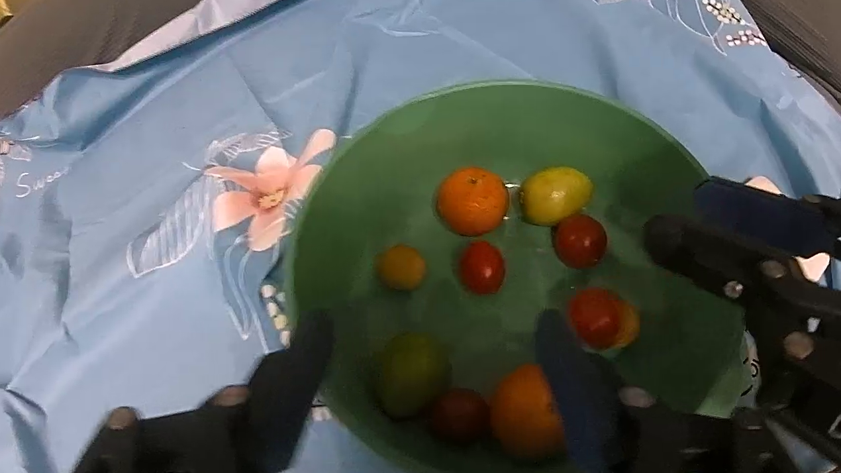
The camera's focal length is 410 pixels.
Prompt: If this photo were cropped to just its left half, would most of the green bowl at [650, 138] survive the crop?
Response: no

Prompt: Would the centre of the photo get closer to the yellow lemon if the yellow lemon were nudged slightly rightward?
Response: no

